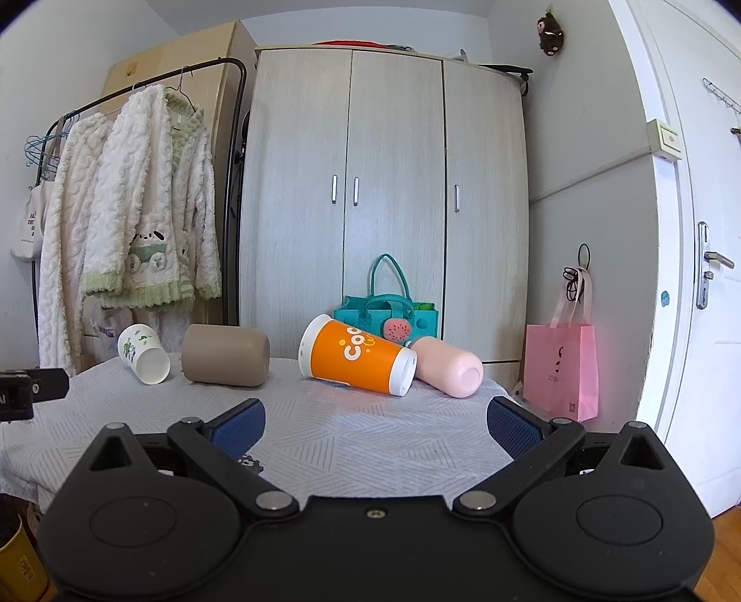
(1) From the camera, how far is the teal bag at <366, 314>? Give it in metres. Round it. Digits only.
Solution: 0.95
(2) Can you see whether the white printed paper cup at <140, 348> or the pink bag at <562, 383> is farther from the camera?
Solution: pink bag
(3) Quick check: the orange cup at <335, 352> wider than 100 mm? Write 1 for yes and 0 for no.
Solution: 0
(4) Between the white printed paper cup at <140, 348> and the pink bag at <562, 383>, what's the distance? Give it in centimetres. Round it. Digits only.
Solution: 98
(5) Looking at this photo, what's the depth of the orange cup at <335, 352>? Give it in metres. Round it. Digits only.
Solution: 0.42
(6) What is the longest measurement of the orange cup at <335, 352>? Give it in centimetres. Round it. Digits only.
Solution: 15
